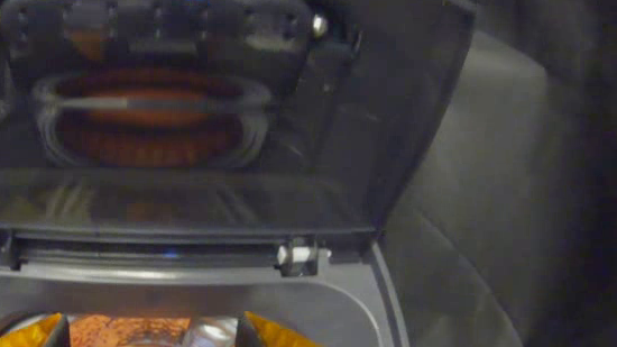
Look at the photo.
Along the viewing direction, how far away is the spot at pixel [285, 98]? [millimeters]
209 millimeters
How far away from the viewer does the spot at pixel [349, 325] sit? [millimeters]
274 millimeters
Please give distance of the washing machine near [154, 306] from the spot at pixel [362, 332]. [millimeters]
170 millimeters
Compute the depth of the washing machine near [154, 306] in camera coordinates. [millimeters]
246 millimeters
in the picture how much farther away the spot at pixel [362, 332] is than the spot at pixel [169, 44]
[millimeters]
103 millimeters
